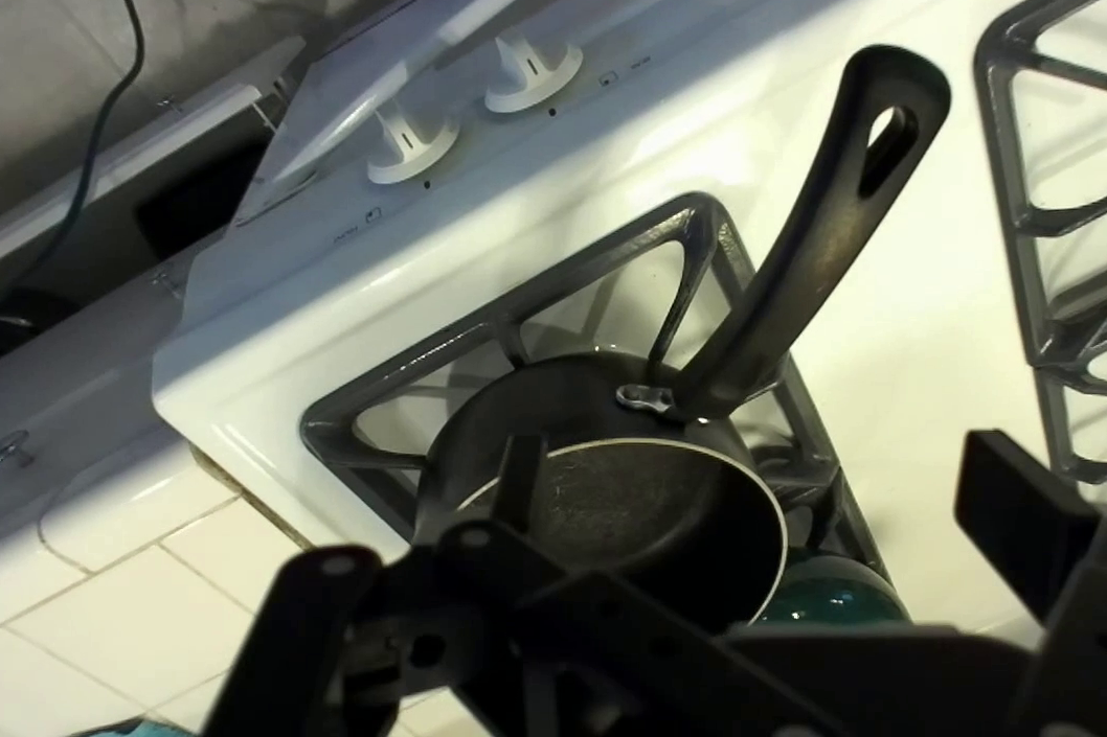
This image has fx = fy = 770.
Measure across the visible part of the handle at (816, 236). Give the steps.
Physical span ≈ 15.3 cm
Endpoints: (718, 417), (916, 55)
Span in the image = √((916 − 718)² + (417 − 55)²) = 413 px
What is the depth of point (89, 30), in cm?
109.7
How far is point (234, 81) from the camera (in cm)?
94.2
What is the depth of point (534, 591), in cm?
9.9
